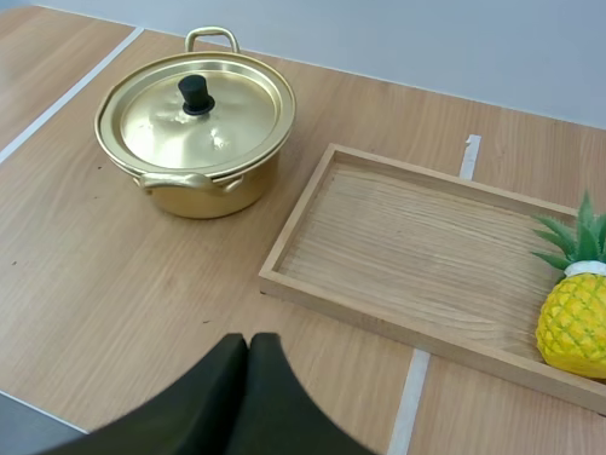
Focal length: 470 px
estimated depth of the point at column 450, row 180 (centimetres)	41.7
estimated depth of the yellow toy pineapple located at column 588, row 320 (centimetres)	29.0
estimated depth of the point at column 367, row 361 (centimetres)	34.2
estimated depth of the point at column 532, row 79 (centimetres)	48.0
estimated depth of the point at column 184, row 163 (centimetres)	36.7
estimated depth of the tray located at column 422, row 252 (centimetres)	38.9
